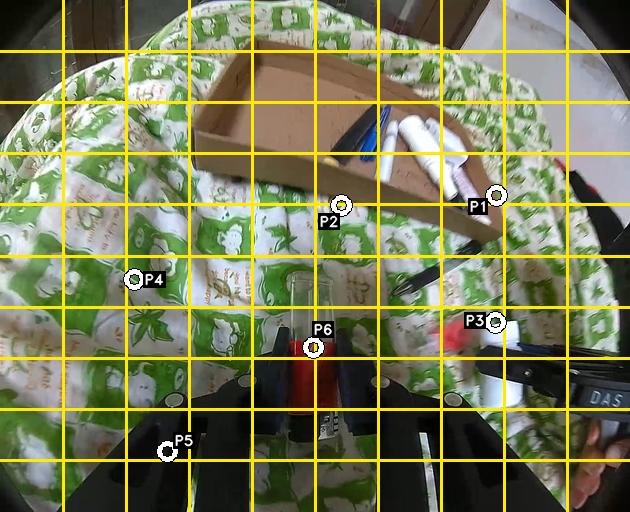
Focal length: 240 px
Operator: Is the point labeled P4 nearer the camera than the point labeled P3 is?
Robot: yes
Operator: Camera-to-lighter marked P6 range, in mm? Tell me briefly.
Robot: About 105 millimeters from the camera.
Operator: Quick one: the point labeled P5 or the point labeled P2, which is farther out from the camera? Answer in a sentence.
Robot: The point labeled P2 sits farther back.
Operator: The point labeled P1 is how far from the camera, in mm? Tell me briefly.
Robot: Somewhere near 213 millimeters.
